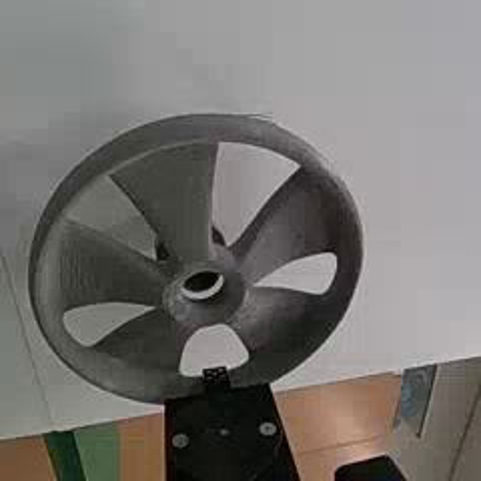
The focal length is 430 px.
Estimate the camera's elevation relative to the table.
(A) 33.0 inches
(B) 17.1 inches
B
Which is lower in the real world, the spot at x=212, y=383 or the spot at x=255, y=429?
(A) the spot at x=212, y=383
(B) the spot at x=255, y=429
A
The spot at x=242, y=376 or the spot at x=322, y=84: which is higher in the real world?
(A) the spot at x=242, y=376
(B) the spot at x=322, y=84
A
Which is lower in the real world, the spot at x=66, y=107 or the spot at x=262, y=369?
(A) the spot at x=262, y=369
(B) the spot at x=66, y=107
B
